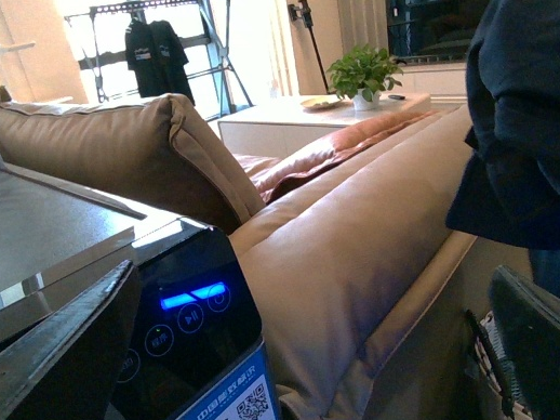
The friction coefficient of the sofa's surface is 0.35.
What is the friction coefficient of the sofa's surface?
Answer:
It is 0.35.
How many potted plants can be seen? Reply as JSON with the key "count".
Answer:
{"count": 1}
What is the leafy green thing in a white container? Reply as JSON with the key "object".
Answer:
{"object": "potted plant"}
Compare the tan sofa at pixel [334, 235] with the spot at pixel [144, 350]: which one is closer to the camera?
Answer:
The spot at pixel [144, 350]
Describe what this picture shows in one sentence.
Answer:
A tilted indoor view of a room with a tan leather sofa, a black touch panel with a lit blue display in front, and a low cabinet, a window and hanging dark clothing behind.
Report the depth value at the spot at pixel [385, 259].
Answer:
52.9 cm
